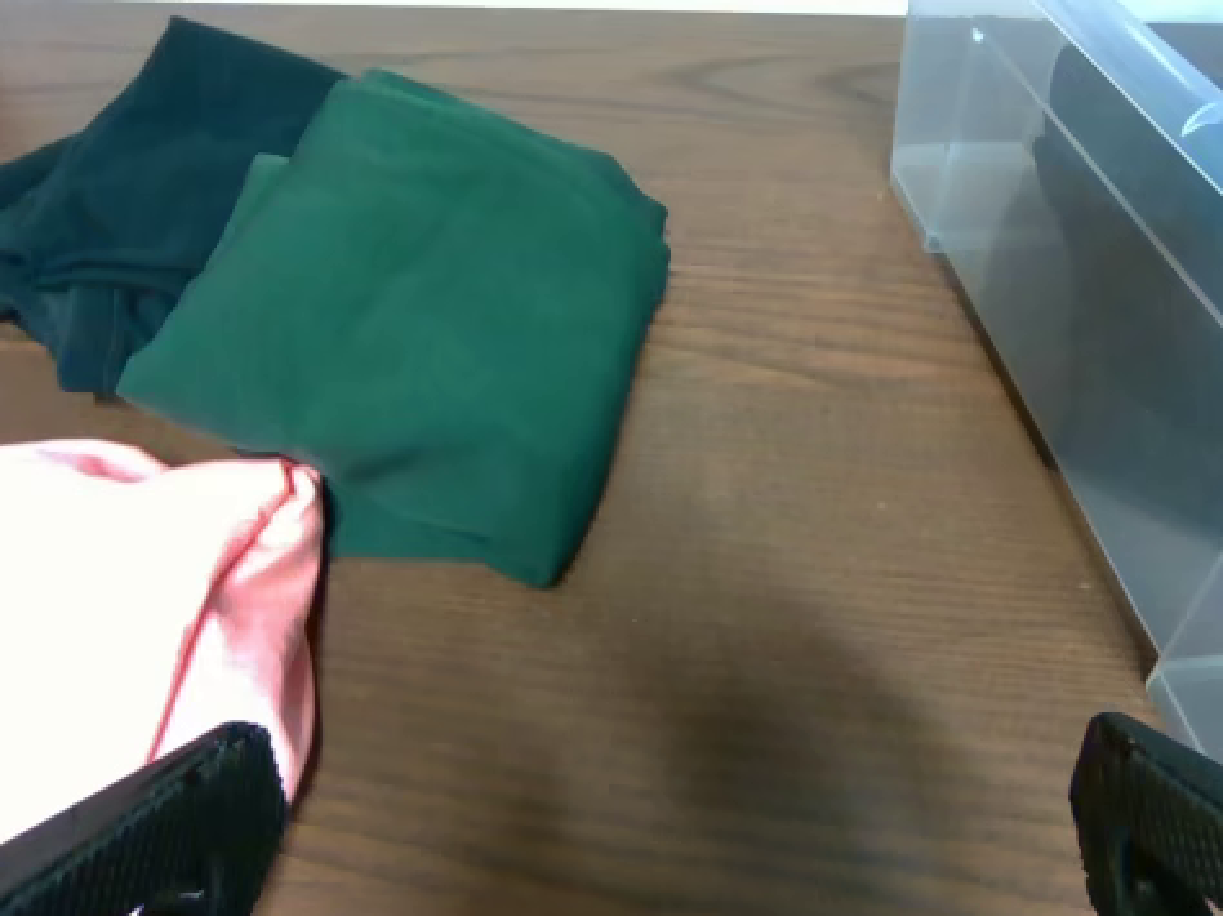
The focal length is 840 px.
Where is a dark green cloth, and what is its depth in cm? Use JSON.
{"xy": [401, 336], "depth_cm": 23.8}
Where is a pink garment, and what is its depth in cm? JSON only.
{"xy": [68, 581], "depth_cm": 20.1}
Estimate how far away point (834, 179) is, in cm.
40.5
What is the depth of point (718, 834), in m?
0.208
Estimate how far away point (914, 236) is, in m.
0.372
